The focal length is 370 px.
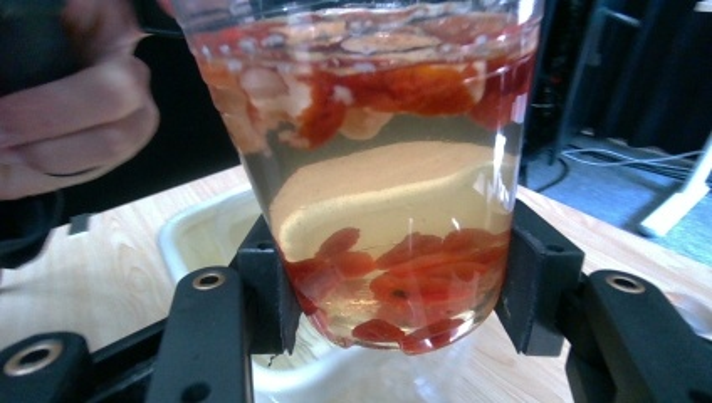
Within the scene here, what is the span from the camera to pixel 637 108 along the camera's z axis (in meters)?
1.784

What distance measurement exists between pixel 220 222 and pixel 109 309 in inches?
8.19

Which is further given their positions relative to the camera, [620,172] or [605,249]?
[620,172]

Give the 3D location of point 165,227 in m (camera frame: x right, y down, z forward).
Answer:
(-0.119, 0.016, 0.227)

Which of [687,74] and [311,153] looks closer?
[311,153]

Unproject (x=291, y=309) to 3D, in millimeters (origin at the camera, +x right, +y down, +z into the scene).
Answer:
(-14, 24, 81)

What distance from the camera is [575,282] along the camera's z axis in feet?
0.240

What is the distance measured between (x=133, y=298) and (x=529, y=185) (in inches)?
64.53

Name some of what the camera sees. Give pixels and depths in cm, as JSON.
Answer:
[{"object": "cup", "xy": [370, 168], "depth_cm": 6.3}]

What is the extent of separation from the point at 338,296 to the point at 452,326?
0.027 meters

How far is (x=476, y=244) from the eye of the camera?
7.4cm

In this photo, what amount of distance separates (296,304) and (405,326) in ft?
0.082

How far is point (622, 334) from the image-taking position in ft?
0.182

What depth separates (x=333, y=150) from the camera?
0.202ft

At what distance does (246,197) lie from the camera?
0.860 ft

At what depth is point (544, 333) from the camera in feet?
0.254

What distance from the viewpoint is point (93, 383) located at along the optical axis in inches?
2.33

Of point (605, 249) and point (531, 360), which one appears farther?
point (605, 249)
